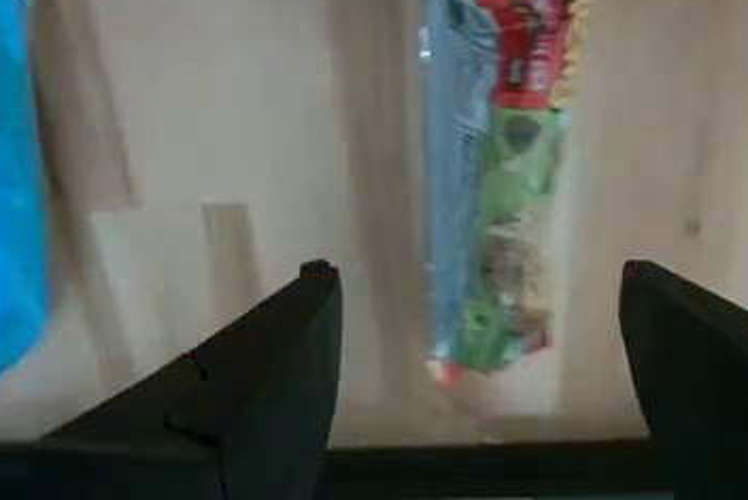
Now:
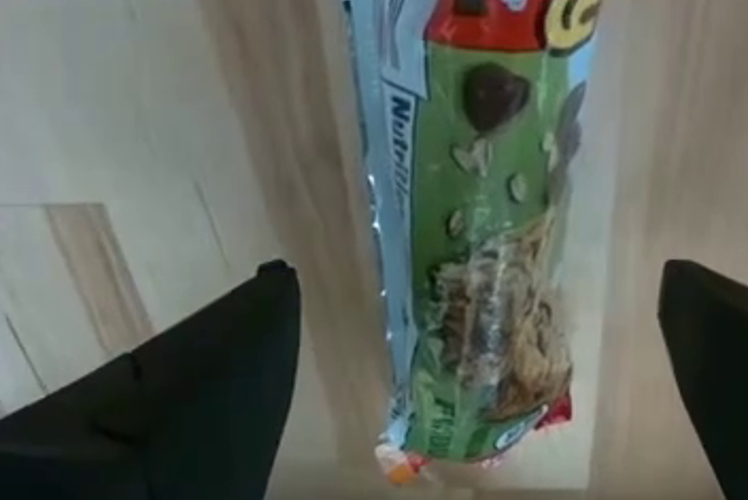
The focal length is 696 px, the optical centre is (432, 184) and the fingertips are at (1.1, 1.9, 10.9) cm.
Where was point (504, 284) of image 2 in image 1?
[522, 240]
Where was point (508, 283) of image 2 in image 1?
[524, 240]
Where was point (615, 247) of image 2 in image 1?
[578, 225]
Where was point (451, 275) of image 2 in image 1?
[493, 232]
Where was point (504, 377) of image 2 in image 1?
[515, 303]
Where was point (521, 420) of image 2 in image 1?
[521, 340]
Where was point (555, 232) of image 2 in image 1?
[550, 211]
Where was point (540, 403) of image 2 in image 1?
[534, 328]
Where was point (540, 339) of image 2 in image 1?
[536, 286]
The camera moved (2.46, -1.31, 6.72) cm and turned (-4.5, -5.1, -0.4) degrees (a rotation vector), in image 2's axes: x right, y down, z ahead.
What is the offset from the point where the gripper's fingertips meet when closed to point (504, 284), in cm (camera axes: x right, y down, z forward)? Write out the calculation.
Same point in image 1: (522, 240)
Lens distortion: small
With the camera's turn undone = (522, 240) rotated by (4.5, 5.1, 0.4) degrees = (585, 186)
Disparity in y = 186 - 284 = -98 px
Pixels from centre = 186 - 184 = 2 px
Depth = (focal length × move down - pixels from centre × move ahead) / disparity = (696 × (-1.31) - 2 × 6.72) / (-98) = (-911.76 - 13.44) / (-98) = -925.2 / (-98) = 9.4 cm
Right of the camera = (x - centre x) × depth / focal length = (504 - 432) × 9.4 / 696 = 1.0 cm
Down from the camera = (y - centre y) × depth / focal length = (284 - 184) × 9.4 / 696 = 1.4 cm
From the fingertips = (right, down, depth) - fingertips = (1.0, 1.4, 9.4) - (1.1, 1.9, 10.9) = (-0.1, -0.5, -1.5) cm
Would the fingertips close on that exact spot? yes
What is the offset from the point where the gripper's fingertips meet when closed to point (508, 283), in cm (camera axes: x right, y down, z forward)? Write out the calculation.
Same point in image 1: (524, 240)
Lens distortion: small
With the camera's turn undone = (524, 240) rotated by (4.5, 5.1, 0.4) degrees = (587, 187)
Disparity in y = 187 - 283 = -96 px
Pixels from centre = 187 - 184 = 3 px
Depth = (focal length × move down - pixels from centre × move ahead) / disparity = (696 × (-1.31) - 3 × 6.72) / (-96) = (-911.76 - 20.16) / (-96) = -931.92 / (-96) = 9.7 cm
Right of the camera = (x - centre x) × depth / focal length = (508 - 432) × 9.7 / 696 = 1.1 cm
Down from the camera = (y - centre y) × depth / focal length = (283 - 184) × 9.7 / 696 = 1.4 cm
From the fingertips = (right, down, depth) - fingertips = (1.1, 1.4, 9.7) - (1.1, 1.9, 10.9) = (0.0, -0.5, -1.2) cm
Would the fingertips close on that exact spot? yes
